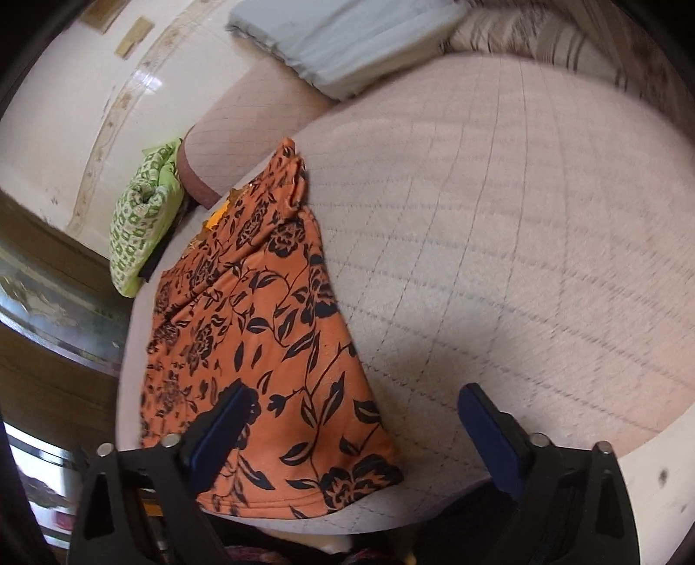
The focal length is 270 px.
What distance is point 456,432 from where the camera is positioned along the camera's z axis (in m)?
0.139

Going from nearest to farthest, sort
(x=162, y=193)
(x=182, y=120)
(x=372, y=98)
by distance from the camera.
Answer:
(x=372, y=98) < (x=162, y=193) < (x=182, y=120)

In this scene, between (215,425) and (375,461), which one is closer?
(215,425)

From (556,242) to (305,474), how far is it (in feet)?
0.778

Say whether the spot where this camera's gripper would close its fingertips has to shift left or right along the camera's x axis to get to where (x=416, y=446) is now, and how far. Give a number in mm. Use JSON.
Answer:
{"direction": "right", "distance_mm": 40}

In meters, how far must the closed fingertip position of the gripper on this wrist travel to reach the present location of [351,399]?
0.044

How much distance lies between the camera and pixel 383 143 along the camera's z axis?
0.964ft

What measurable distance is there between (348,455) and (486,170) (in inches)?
9.93

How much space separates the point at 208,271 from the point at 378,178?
27.1cm

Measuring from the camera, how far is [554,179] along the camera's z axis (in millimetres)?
155

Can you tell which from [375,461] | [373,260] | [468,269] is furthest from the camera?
[373,260]

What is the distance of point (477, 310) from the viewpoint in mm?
162

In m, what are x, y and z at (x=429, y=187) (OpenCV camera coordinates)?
(0.073, -0.108, 0.227)

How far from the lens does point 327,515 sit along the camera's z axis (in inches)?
5.93

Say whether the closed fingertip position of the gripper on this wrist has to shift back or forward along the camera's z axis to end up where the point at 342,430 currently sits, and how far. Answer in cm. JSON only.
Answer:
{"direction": "forward", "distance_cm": 2.8}

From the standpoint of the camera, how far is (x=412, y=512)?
12.6cm

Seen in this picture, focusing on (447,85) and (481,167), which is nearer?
(481,167)

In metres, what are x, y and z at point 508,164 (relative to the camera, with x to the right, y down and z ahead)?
(0.140, -0.123, 0.186)

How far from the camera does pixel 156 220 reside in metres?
0.555

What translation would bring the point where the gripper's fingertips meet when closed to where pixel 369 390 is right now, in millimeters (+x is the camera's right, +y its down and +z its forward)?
(10, 20, 38)

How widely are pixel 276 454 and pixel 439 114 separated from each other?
39.4cm

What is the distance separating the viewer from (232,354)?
25.2cm

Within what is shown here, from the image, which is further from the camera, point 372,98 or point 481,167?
point 372,98

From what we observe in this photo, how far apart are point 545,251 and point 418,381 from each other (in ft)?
0.412

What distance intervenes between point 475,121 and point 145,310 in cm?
91.2

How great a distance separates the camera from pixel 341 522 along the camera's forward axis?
5.66 inches

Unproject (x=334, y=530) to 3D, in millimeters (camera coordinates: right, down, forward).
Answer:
(-13, 166, 143)
